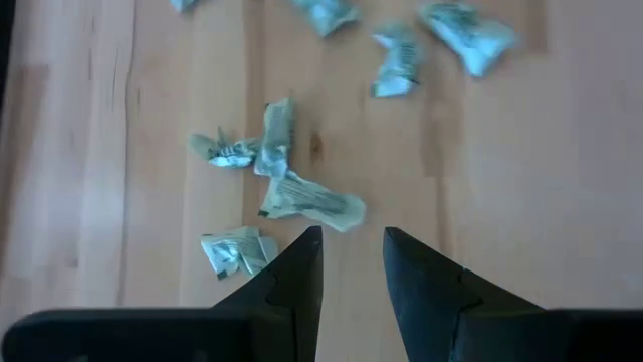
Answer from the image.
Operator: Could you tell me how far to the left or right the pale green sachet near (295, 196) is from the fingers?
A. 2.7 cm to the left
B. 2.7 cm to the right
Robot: A
